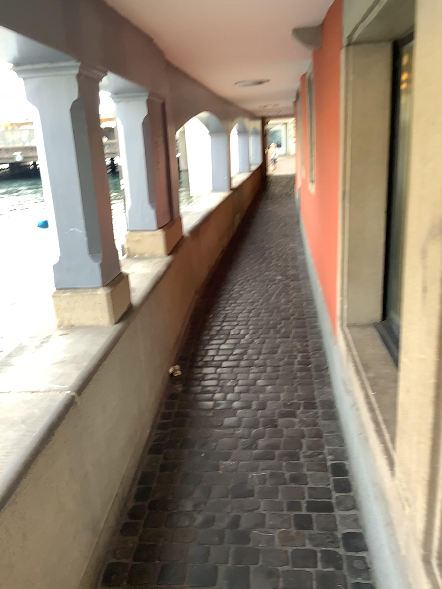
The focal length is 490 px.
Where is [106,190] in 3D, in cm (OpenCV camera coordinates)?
(-54, -46, 230)

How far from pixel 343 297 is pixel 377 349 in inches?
16.2

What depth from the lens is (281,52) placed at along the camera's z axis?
376 cm

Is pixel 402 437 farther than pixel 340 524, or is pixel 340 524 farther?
pixel 340 524

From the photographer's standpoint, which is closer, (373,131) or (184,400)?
(373,131)

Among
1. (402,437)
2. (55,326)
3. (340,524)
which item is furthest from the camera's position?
(55,326)

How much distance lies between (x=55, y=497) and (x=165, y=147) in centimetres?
281

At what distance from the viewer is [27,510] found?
130 centimetres

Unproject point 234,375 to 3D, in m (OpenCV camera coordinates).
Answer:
(0.10, 0.57, 3.22)

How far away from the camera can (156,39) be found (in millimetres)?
3141

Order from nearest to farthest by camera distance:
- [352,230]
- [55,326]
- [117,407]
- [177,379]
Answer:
[117,407] < [55,326] < [352,230] < [177,379]

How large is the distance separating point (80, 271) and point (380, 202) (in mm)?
1469

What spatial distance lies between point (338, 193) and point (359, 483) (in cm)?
142

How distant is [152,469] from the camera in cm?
235

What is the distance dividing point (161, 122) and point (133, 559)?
9.43ft

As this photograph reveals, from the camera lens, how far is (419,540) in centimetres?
121

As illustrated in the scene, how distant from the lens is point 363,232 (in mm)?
2455

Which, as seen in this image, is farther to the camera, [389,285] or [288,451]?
[389,285]

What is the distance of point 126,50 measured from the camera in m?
2.66

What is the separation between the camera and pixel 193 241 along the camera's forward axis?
176 inches

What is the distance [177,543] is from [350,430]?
0.86 meters

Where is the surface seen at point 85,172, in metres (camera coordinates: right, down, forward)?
(-0.59, -0.50, 2.14)

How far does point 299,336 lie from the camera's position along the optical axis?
377 centimetres
